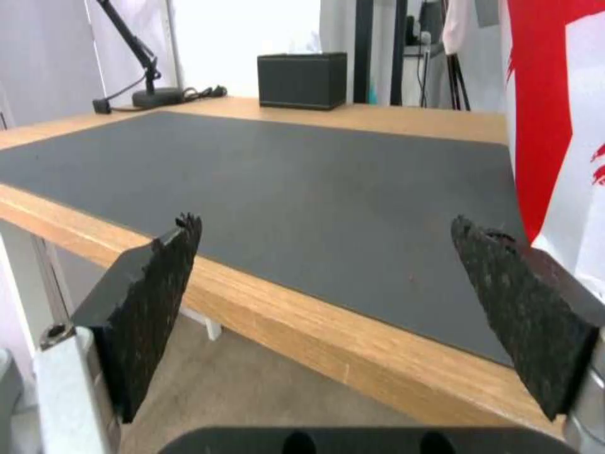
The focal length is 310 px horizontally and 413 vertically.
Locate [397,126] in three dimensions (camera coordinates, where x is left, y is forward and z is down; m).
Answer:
(-0.201, 0.648, -0.155)

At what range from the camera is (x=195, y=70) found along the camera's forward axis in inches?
42.23

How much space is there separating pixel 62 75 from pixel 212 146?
0.89m

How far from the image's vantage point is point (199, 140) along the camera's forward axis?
625 millimetres

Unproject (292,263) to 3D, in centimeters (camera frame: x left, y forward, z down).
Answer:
(0.9, 28.3, 2.7)

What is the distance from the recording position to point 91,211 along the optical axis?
388mm

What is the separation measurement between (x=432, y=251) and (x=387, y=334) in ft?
0.33

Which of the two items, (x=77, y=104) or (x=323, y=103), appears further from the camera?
(x=77, y=104)

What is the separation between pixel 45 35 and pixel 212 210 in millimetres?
1114

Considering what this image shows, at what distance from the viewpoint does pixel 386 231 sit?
1.040 feet

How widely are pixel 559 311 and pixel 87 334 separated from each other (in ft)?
0.40

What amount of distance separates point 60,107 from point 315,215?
46.39 inches

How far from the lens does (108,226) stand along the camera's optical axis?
1.168 feet

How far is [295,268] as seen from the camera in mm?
276

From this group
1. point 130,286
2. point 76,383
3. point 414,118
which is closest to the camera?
point 76,383

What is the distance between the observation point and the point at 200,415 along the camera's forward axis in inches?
45.43

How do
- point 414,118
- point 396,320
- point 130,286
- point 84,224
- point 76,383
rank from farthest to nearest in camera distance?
point 414,118 → point 84,224 → point 396,320 → point 130,286 → point 76,383

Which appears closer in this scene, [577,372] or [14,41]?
[577,372]

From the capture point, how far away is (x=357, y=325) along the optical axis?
0.22 m

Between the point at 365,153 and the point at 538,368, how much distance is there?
44.6cm

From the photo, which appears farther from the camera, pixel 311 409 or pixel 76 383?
pixel 311 409

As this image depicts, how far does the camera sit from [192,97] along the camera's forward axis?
1052 millimetres

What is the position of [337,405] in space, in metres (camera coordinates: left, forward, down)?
(-0.135, 1.167, 0.518)
